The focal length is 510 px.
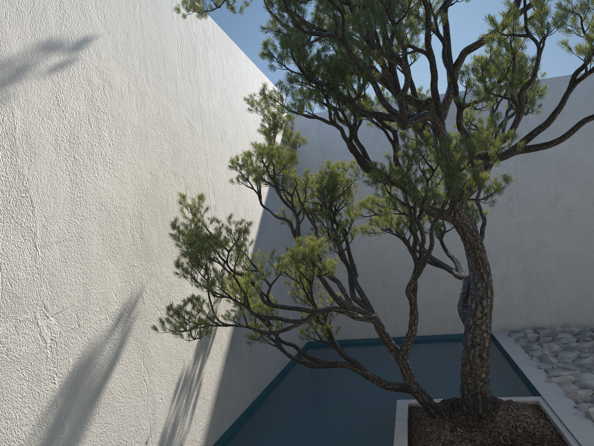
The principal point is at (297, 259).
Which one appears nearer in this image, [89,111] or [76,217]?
[76,217]

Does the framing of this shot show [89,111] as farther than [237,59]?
No

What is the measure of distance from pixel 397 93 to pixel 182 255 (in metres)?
1.43

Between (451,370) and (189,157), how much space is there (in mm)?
2974

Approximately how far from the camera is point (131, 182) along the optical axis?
2.57 meters

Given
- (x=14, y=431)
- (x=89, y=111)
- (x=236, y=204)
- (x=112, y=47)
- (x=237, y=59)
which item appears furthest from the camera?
(x=237, y=59)

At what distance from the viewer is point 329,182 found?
3748mm

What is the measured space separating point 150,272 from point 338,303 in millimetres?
1053

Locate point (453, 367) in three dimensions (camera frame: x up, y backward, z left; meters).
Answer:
(-0.99, -4.72, -1.44)

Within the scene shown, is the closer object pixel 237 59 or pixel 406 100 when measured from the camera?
pixel 406 100

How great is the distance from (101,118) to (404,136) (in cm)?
150

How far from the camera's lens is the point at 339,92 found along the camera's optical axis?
97.2 inches

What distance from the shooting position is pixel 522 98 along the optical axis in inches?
85.8

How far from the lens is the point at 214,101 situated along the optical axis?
383 centimetres

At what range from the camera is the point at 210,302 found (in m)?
2.52

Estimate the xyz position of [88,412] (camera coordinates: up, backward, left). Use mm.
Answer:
(-619, -2096, 852)

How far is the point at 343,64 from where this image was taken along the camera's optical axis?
245cm

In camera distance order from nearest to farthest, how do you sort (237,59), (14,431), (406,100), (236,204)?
(14,431) < (406,100) < (236,204) < (237,59)

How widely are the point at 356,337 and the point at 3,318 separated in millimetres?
4869

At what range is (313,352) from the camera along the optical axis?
232 inches

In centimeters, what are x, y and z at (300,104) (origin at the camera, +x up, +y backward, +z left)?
(72, -239, -1)

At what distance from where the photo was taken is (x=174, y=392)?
111 inches

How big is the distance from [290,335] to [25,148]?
155 inches
